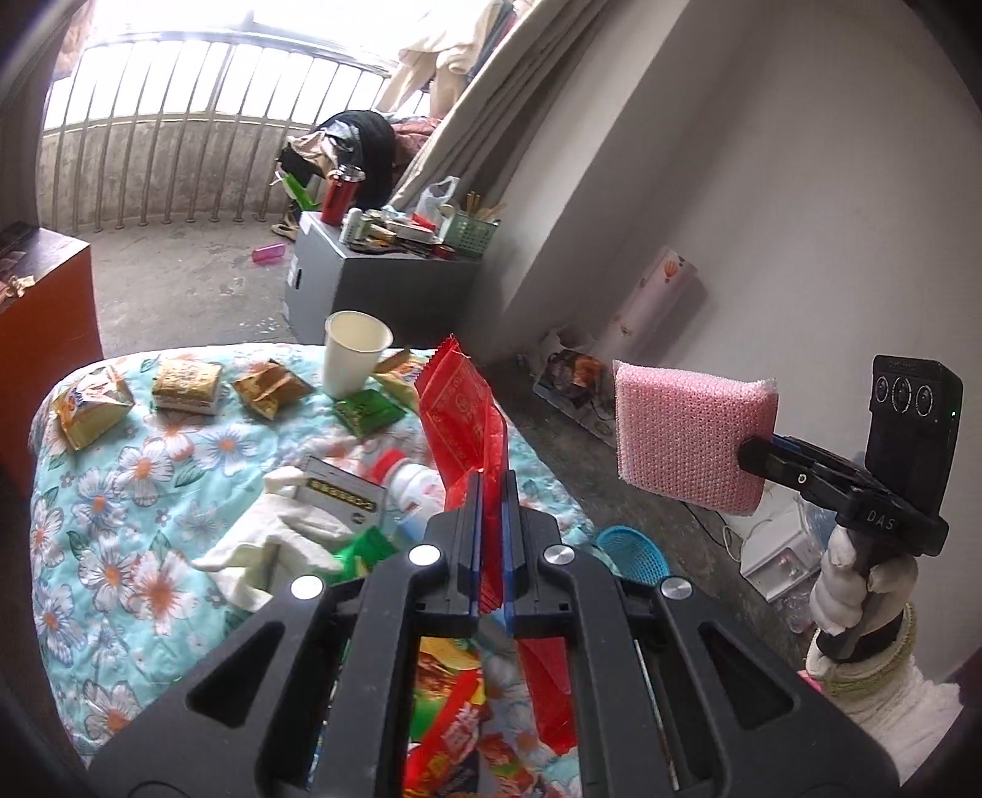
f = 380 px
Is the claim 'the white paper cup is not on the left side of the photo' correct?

no

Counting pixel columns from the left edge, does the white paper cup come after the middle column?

no

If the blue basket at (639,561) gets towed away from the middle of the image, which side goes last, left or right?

left

